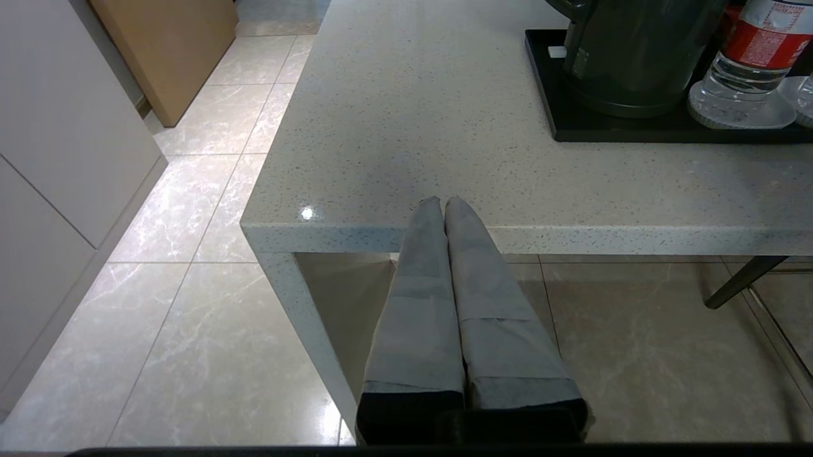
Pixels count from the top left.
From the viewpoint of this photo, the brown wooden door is 190.3 centimeters away.
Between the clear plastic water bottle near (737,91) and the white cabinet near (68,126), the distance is 165.2 centimeters.
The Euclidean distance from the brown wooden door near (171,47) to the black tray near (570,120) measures 207.6 centimeters.
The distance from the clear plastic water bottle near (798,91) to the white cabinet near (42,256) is 169.6 centimeters.
